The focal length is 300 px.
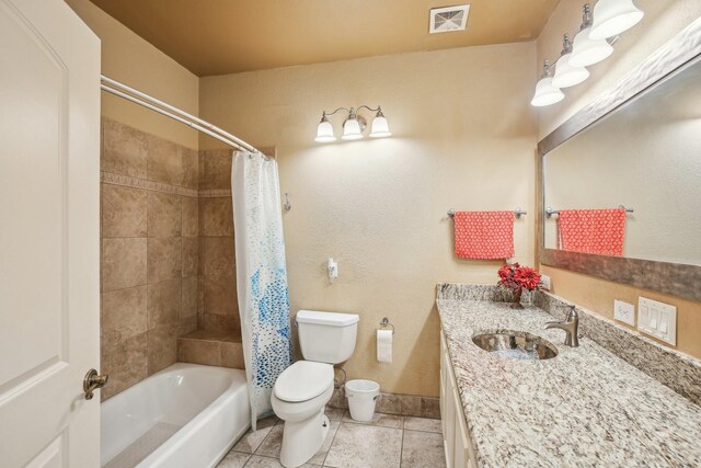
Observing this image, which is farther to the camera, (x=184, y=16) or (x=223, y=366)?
(x=223, y=366)

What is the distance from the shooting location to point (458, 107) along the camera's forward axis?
2135 mm

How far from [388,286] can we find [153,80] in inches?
88.5

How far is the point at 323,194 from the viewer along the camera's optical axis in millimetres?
2334

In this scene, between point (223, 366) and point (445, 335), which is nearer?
point (445, 335)

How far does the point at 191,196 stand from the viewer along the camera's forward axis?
245cm

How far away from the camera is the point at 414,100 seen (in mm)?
2193

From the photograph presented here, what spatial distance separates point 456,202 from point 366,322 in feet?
3.62

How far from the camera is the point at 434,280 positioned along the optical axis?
7.12 ft

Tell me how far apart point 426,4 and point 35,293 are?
2.14m

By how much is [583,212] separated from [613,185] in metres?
0.25

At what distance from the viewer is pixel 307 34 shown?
78.2 inches

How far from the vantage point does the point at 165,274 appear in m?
2.18

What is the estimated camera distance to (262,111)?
8.00 feet

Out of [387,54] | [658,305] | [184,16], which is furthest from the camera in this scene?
[387,54]

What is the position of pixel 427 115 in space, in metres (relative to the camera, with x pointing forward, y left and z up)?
(2.17, -0.56, 0.86)

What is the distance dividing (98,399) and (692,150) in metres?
1.98

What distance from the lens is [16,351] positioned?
709 mm

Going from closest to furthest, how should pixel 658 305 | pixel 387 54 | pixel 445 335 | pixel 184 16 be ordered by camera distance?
pixel 658 305, pixel 445 335, pixel 184 16, pixel 387 54

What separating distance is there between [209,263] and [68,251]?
170 centimetres

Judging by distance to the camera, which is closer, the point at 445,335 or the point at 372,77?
the point at 445,335

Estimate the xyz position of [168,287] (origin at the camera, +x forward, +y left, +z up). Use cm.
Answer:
(221, 134, -39)

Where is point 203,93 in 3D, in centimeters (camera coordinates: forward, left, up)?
(256, 126, 119)
